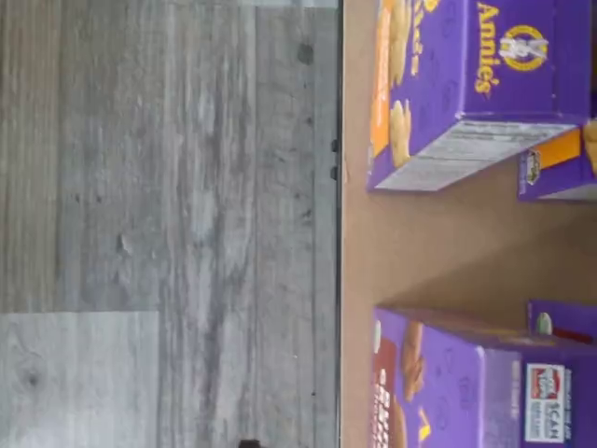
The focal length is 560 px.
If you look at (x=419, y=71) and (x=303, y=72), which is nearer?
(x=419, y=71)

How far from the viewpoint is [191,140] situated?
453mm

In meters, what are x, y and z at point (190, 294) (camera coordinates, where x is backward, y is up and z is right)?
(-0.446, -0.048, -0.092)

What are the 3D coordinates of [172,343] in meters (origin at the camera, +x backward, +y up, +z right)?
(-0.443, -0.086, -0.106)

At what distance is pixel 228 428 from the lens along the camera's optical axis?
0.442m

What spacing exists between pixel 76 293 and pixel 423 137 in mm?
319

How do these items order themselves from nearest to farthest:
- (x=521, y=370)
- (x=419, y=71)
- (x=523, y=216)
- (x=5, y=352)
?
(x=521, y=370) < (x=419, y=71) < (x=523, y=216) < (x=5, y=352)

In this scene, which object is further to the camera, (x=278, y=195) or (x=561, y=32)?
(x=278, y=195)

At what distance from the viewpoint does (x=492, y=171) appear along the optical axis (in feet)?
1.289

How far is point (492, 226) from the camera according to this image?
391mm

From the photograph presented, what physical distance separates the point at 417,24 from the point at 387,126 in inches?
2.71

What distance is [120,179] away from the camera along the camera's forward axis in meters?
0.448

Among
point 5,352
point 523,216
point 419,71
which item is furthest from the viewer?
point 5,352

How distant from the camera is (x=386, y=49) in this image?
0.323 m

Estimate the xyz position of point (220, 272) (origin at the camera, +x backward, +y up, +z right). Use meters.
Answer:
(-0.449, -0.030, -0.069)

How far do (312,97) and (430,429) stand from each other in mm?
303

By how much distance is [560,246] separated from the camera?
39.1 cm

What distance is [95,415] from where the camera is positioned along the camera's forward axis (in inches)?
17.20

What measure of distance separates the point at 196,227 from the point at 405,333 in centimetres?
22.1

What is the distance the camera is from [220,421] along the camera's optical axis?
44.2cm

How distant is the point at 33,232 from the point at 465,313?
1.091ft

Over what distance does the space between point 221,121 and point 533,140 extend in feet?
0.940

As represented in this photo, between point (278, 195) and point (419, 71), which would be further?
point (278, 195)
